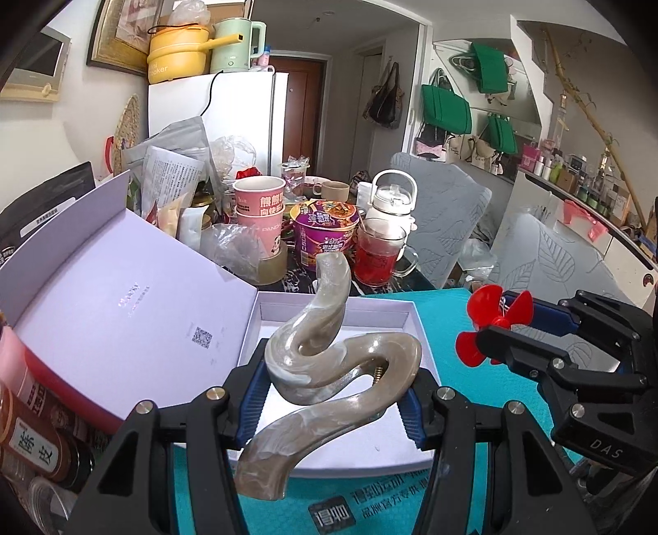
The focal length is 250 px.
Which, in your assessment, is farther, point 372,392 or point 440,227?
point 440,227

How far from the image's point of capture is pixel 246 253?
13.99 inches

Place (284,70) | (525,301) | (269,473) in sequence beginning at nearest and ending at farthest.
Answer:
(269,473), (525,301), (284,70)

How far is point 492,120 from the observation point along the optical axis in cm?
156.1

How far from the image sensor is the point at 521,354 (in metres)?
0.09

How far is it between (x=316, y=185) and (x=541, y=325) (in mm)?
748

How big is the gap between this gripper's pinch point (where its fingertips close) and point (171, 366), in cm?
15.5

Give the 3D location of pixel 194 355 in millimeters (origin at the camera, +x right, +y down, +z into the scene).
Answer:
(-126, 73, 208)

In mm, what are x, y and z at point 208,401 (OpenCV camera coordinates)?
(-39, 41, 70)

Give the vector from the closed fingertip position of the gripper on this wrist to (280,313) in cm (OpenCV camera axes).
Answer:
(-6.7, 1.5, 21.9)

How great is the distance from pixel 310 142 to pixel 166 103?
128.41 inches

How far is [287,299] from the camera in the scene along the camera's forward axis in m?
0.34

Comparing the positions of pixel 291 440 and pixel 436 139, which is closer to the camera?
pixel 291 440

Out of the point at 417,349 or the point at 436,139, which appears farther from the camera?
the point at 436,139

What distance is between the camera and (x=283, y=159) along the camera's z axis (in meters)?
3.50

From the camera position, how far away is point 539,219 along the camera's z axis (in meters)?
1.07

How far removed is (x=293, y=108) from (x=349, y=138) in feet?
3.69

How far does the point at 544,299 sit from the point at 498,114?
7.304 feet

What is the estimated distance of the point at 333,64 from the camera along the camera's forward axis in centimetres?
261.3

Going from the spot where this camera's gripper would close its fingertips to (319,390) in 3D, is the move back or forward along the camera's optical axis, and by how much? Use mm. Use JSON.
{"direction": "back", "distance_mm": 39}

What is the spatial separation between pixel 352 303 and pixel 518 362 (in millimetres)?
261

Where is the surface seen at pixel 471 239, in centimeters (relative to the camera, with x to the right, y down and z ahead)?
(108.0, -29.4, 167.1)

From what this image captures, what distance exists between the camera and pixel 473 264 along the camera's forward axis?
1.49 metres

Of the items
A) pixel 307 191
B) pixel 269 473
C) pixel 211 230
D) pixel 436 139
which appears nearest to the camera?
pixel 269 473

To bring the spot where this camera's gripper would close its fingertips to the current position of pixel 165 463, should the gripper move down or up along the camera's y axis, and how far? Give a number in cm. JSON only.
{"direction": "down", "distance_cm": 2.3}

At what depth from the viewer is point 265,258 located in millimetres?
427

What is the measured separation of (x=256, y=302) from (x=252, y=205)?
0.15 m
